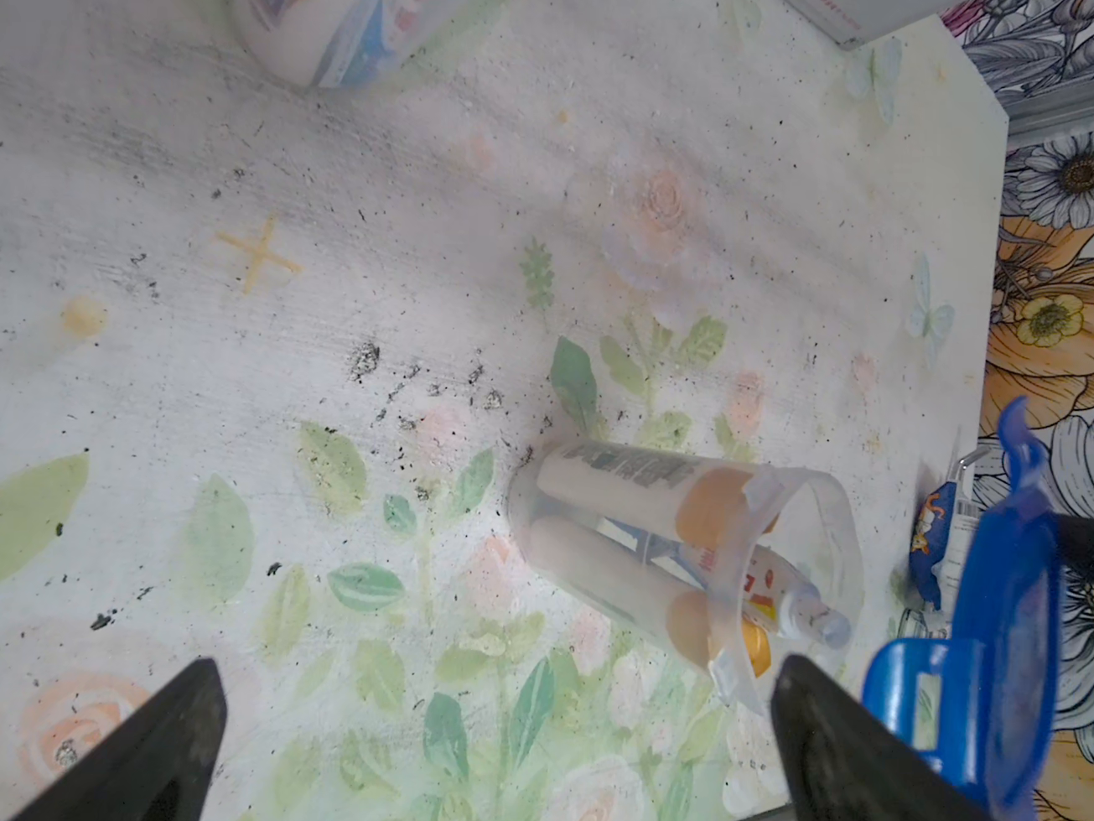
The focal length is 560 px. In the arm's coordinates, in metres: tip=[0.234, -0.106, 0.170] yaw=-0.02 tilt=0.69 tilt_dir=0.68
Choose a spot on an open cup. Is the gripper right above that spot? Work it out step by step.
Open cup: pixel (677, 548)
Where the gripper would land: (294, 490)
Error right in the image ≈ 0.119 m
Error up in the image ≈ -0.018 m
Image right, in the arm's axes = (cos(yaw), sin(yaw)) = (cos(-0.02), sin(-0.02)) = (1.000, -0.020)
Image up, in the arm's axes = (-sin(yaw), cos(yaw)) = (0.020, 1.000)
Move = error right × image right + error up × image up = 0.119 × (1.000, -0.020) + (-0.018) × (0.020, 1.000) = (0.119, -0.020) m
New position = tip + move = (0.234, -0.106) + (0.119, -0.020) = (0.353, -0.126) m
Length of the move = √(0.119² + (-0.020)²) = 0.121 m
Lined up (within 0.02 m)? 0.121 ≥ 0.02, so no
